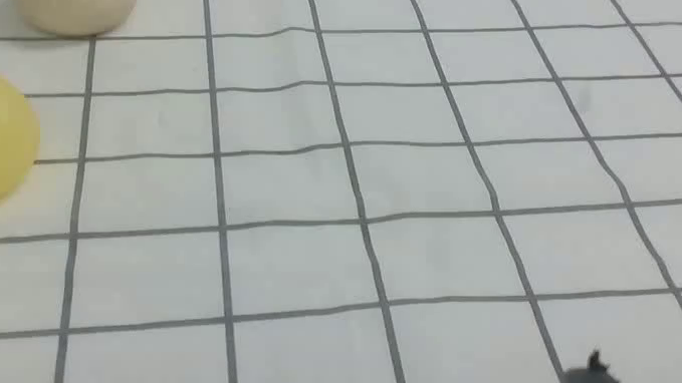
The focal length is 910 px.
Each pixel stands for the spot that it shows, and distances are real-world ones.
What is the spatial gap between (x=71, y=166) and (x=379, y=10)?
162 mm

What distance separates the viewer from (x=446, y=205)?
317mm

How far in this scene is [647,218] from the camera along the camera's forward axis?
0.319 meters

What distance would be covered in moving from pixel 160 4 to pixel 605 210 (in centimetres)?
21.2

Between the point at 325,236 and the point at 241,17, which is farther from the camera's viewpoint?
the point at 241,17

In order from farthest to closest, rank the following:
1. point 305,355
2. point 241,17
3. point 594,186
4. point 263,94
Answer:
point 241,17
point 263,94
point 594,186
point 305,355

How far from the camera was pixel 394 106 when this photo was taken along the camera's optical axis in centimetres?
35.9

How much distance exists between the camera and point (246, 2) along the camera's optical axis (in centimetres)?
41.1

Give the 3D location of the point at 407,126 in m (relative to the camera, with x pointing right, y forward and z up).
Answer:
(0.025, 0.350, 0.025)

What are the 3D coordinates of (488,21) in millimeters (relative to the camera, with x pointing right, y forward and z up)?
(66, 411, 76)

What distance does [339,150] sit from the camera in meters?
0.336

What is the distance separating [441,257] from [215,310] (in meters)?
0.076

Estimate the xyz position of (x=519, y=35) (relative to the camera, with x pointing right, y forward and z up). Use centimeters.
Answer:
(7.8, 40.3, 6.9)

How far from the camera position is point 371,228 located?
306 millimetres

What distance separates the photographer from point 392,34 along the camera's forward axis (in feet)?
1.307

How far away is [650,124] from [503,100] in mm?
57

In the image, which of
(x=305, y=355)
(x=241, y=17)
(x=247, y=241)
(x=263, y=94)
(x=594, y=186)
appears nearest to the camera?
(x=305, y=355)

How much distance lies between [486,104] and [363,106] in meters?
0.050

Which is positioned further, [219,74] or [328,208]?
[219,74]

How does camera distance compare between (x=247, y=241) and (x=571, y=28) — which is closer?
(x=247, y=241)

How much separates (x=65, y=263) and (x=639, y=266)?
18.5 centimetres

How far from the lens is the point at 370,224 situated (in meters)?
0.308

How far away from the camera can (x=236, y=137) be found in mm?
339
